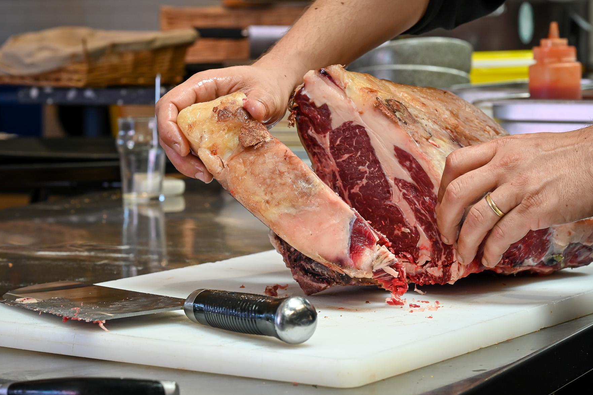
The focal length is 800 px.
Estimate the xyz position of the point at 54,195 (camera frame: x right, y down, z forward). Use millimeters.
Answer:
(-1029, -8, 3404)

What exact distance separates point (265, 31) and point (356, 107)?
10.4 ft

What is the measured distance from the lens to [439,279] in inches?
56.3

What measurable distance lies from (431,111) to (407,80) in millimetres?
2271

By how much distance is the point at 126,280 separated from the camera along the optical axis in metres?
1.55

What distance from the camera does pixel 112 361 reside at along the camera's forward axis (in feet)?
3.62

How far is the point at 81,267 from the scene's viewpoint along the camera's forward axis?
1785 mm

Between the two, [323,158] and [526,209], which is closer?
[526,209]

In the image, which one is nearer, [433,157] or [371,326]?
[371,326]

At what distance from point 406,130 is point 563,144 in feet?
0.89

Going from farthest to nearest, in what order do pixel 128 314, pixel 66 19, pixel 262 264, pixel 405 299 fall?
pixel 66 19 > pixel 262 264 > pixel 405 299 > pixel 128 314

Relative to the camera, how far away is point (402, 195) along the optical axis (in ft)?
4.71

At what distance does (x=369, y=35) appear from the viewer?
6.35ft

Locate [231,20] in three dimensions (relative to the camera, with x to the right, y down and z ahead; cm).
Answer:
(-47, -129, 583)

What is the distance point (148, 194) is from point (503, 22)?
4057 millimetres

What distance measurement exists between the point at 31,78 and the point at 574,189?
4.94 m

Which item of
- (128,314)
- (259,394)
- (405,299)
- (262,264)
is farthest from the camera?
(262,264)

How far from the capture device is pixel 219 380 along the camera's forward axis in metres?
1.01

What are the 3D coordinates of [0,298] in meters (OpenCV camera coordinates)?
(-0.54, 0.18, 1.45)

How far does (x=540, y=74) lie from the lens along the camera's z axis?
8.29 ft

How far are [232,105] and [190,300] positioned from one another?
38 cm

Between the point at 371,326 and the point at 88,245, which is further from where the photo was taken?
the point at 88,245

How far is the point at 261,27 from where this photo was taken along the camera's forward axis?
14.8ft
